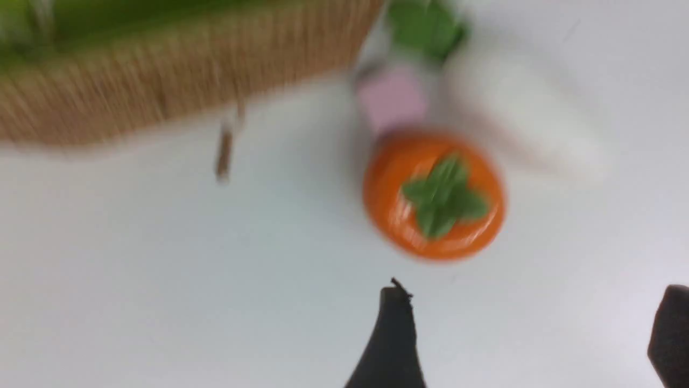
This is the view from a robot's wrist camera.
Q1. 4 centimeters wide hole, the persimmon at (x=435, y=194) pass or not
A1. no

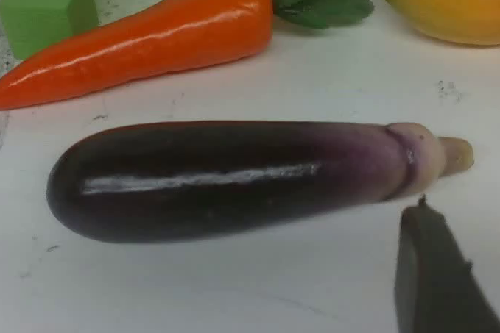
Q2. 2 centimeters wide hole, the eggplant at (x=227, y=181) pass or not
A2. no

